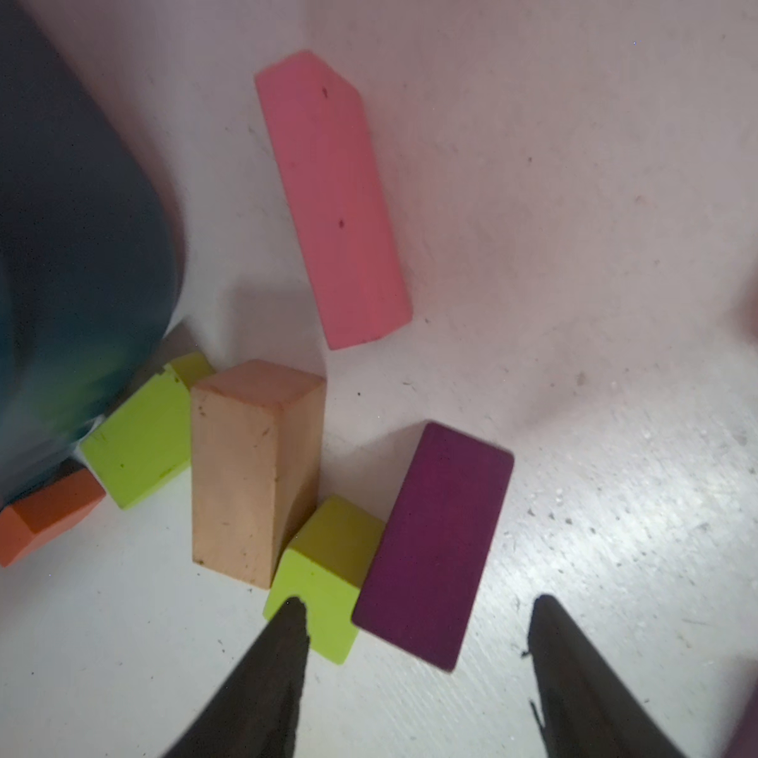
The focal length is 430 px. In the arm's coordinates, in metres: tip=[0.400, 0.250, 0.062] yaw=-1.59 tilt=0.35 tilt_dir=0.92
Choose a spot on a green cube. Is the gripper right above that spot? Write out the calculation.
Green cube: at (324, 577)
Going straight down, the gripper lands at: (443, 555)
Error right in the image ≈ -0.036 m
Error up in the image ≈ -0.013 m
Image right, in the arm's axes = (cos(yaw), sin(yaw)) = (cos(-1.59), sin(-1.59)) = (-0.019, -1.000)
Image up, in the arm's axes = (-sin(yaw), cos(yaw)) = (1.000, -0.019)
Move = error right × image right + error up × image up = -0.036 × (-0.019, -1.000) + (-0.013) × (1.000, -0.019) = (-0.012, 0.036) m
New position = tip + move = (0.400, 0.250) + (-0.012, 0.036) = (0.388, 0.286) m
Distance to move = √((-0.012)² + 0.036²) = 0.038 m
Lined up (within 0.02 m)? 0.038 ≥ 0.02, so no
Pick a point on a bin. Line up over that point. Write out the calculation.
Bin: at (62, 230)
Going straight down, the gripper lands at: (443, 555)
Error right in the image ≈ -0.085 m
Error up in the image ≈ 0.078 m
Image right, in the arm's axes = (cos(yaw), sin(yaw)) = (cos(-1.59), sin(-1.59)) = (-0.019, -1.000)
Image up, in the arm's axes = (-sin(yaw), cos(yaw)) = (1.000, -0.019)
Move = error right × image right + error up × image up = -0.085 × (-0.019, -1.000) + 0.078 × (1.000, -0.019) = (0.080, 0.084) m
New position = tip + move = (0.400, 0.250) + (0.080, 0.084) = (0.480, 0.334) m
Distance to move = √(0.080² + 0.084²) = 0.116 m
Lined up to begin with (within 0.02 m)? 0.116 ≥ 0.02, so no
